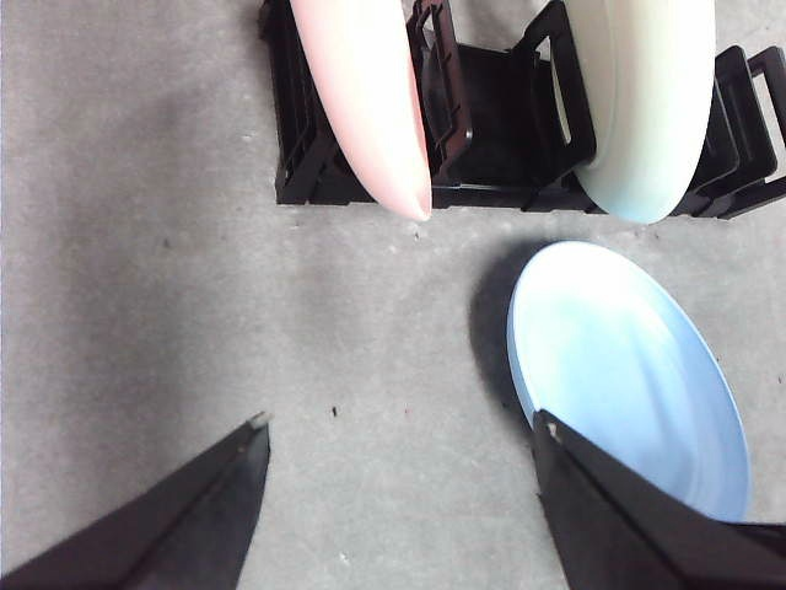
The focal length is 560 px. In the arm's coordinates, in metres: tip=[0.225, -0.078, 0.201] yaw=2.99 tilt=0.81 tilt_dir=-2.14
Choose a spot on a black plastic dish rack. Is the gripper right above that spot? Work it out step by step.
Black plastic dish rack: pixel (491, 124)
Spot straight below the gripper: (261, 476)
Error right in the picture ≈ 0.133 m
Error up in the picture ≈ 0.234 m
Picture right, in the arm's axes = (cos(yaw), sin(yaw)) = (cos(2.99), sin(2.99)) = (-0.989, 0.151)
Picture up, in the arm's axes = (-sin(yaw), cos(yaw)) = (-0.151, -0.989)
Move = error right × picture right + error up × picture up = 0.133 × (-0.989, 0.151) + 0.234 × (-0.151, -0.989) = (-0.167, -0.211) m
Target = tip + move = (0.225, -0.078) + (-0.167, -0.211) = (0.058, -0.289) m
Distance to move = √((-0.167)² + (-0.211)²) = 0.269 m
Lined up (within 0.02 m)? 0.269 ≥ 0.02, so no
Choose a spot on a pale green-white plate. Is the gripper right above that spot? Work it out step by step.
Pale green-white plate: pixel (639, 105)
Spot straight below the gripper: (261, 476)
Error right in the picture ≈ 0.135 m
Error up in the picture ≈ 0.160 m
Picture right, in the arm's axes = (cos(yaw), sin(yaw)) = (cos(2.99), sin(2.99)) = (-0.989, 0.151)
Picture up, in the arm's axes = (-sin(yaw), cos(yaw)) = (-0.151, -0.989)
Move = error right × picture right + error up × picture up = 0.135 × (-0.989, 0.151) + 0.160 × (-0.151, -0.989) = (-0.158, -0.138) m
Target = tip + move = (0.225, -0.078) + (-0.158, -0.138) = (0.067, -0.216) m
Distance to move = √((-0.158)² + (-0.138)²) = 0.210 m
Lined up (within 0.02 m)? 0.210 ≥ 0.02, so no
